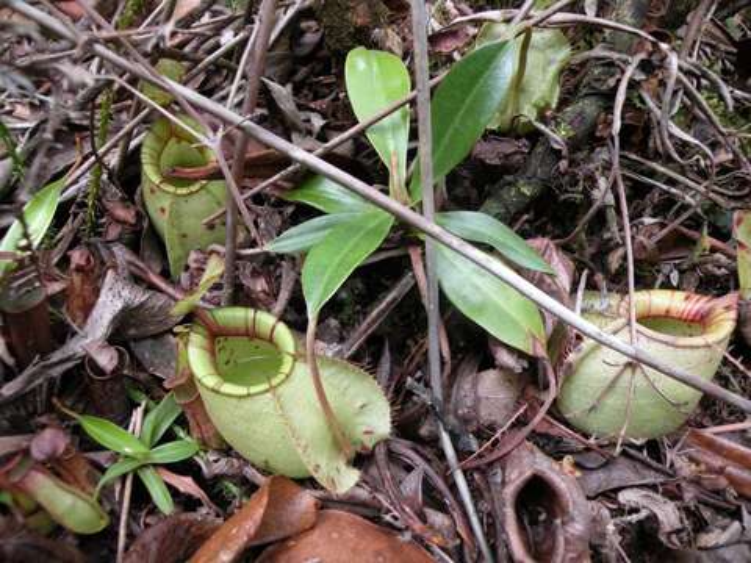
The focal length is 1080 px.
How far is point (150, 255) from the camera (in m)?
0.655
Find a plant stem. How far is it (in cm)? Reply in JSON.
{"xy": [323, 391], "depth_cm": 54.7}
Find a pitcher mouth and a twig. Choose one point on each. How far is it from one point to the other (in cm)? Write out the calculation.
Pitcher mouth: pixel (682, 311), depth: about 60.9 cm
Twig: pixel (623, 191), depth: about 63.8 cm
Gap across the image: about 7.5 cm
Depth gap = 63.8 - 60.9 = 2.9 cm
Straight-line distance = sqrt(gap across the image^2 + depth gap^2) = sqrt(7.5^2 + 2.9^2) = 8.0 cm
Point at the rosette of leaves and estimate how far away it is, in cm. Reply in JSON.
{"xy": [449, 149], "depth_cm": 59.0}
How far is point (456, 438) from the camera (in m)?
0.602
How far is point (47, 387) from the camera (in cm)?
57.4
